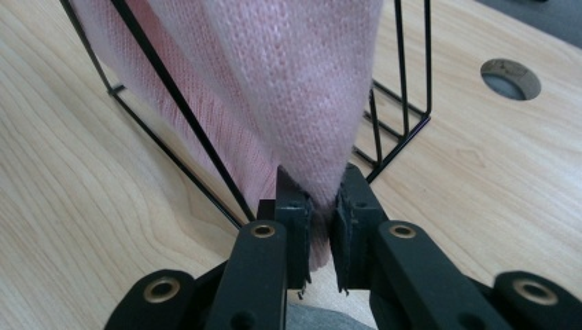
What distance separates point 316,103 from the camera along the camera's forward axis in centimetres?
7.4

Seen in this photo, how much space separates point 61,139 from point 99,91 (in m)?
0.05

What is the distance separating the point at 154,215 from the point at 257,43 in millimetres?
153

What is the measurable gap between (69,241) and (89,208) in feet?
0.07

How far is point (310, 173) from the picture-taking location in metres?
0.09

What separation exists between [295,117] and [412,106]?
184mm

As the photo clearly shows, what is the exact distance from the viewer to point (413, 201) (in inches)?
7.64

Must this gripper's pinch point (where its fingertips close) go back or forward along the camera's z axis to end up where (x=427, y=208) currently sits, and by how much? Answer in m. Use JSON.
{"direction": "forward", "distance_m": 0.080}

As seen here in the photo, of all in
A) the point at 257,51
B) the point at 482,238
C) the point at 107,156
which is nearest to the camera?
the point at 257,51

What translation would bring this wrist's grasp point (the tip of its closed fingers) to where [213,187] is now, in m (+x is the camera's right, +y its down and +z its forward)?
(-0.059, 0.008, 0.082)

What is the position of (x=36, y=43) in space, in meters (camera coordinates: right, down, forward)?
(-0.220, -0.105, 0.257)

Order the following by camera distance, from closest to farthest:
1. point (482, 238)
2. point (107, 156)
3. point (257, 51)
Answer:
point (257, 51), point (482, 238), point (107, 156)

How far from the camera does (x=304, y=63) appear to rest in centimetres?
6.9

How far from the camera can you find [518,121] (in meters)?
0.23

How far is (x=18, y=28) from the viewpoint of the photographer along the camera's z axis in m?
0.27

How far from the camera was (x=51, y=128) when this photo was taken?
21.4 cm

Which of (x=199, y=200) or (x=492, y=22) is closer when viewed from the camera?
(x=199, y=200)

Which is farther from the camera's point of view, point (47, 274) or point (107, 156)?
point (107, 156)

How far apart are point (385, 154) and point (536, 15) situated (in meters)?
1.55

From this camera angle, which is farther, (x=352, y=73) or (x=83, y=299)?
(x=83, y=299)

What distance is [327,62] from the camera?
0.07 m

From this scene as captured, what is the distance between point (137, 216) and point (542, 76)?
0.34 meters

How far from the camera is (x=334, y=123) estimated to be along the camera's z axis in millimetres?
78

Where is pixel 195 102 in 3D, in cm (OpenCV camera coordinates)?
(-4.7, -3.1, 14.8)

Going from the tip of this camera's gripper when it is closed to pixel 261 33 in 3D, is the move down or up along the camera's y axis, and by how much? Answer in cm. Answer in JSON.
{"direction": "up", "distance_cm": 3.5}

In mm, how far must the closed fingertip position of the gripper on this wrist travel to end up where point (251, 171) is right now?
45

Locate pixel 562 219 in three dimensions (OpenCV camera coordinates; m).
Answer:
(0.176, 0.035, 0.192)
